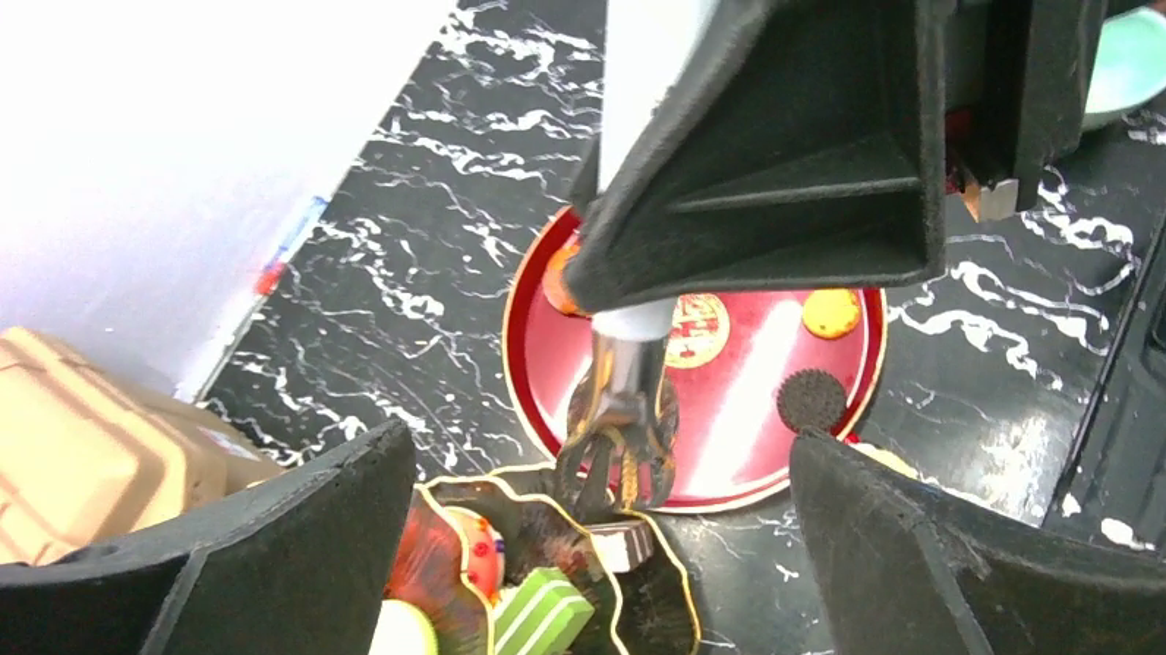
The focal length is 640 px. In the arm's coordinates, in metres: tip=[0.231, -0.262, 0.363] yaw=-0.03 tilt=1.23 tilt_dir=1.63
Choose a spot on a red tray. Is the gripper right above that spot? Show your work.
Red tray: at (762, 440)
Where the gripper would land: (719, 536)
Gap right in the picture ≈ 0.037 m
Gap up in the picture ≈ 0.069 m
Picture right, in the arm's axes = (cos(yaw), sin(yaw)) = (cos(-0.03), sin(-0.03)) = (1.000, -0.030)
Picture up, in the arm's axes = (-sin(yaw), cos(yaw)) = (0.030, 1.000)
Move = gap right · picture right + gap up · picture up = 0.037 · (1.000, -0.030) + 0.069 · (0.030, 1.000) = (0.039, 0.068) m
Goal = tip + move = (0.231, -0.262) + (0.039, 0.068) = (0.270, -0.194) m
Length of the move = √(0.039² + 0.068²) = 0.078 m
Lined up (within 0.02 m)? 0.078 ≥ 0.02, so no
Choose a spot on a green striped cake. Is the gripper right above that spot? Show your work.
Green striped cake: at (535, 623)
Where the gripper would land: (719, 536)
Gap right in the picture ≈ -0.086 m
Gap up in the picture ≈ -0.053 m
Picture right, in the arm's axes = (cos(yaw), sin(yaw)) = (cos(-0.03), sin(-0.03)) = (1.000, -0.030)
Picture up, in the arm's axes = (-sin(yaw), cos(yaw)) = (0.030, 1.000)
Move = gap right · picture right + gap up · picture up = -0.086 · (1.000, -0.030) + (-0.053) · (0.030, 1.000) = (-0.088, -0.050) m
Goal = tip + move = (0.231, -0.262) + (-0.088, -0.050) = (0.143, -0.312) m
Length of the move = √((-0.088)² + (-0.050)²) = 0.101 m
Lined up (within 0.02 m)? 0.101 ≥ 0.02, so no
